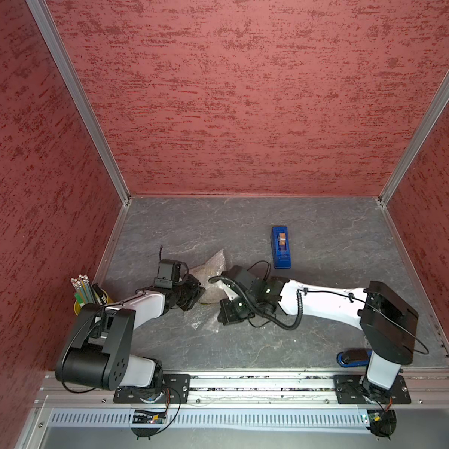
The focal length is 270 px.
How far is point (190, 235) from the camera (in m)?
1.096
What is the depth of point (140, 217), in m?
1.165
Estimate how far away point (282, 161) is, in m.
1.111
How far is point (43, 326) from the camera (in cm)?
76.2
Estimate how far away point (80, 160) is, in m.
0.936
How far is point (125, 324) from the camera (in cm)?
46.2
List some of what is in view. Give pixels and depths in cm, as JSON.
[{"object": "blue black small device", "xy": [352, 357], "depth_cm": 76.7}, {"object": "aluminium mounting rail", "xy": [207, 389], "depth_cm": 76.7}]
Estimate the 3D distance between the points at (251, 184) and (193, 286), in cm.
56.1
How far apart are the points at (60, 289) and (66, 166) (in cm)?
38.3
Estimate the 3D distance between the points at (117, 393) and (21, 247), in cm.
46.5
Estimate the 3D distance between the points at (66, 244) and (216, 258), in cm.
48.0
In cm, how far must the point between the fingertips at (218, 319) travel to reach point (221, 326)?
7.9
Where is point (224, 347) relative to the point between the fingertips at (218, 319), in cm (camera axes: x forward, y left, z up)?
2.5, -1.5, -9.4
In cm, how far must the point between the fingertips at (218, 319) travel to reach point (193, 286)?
12.7
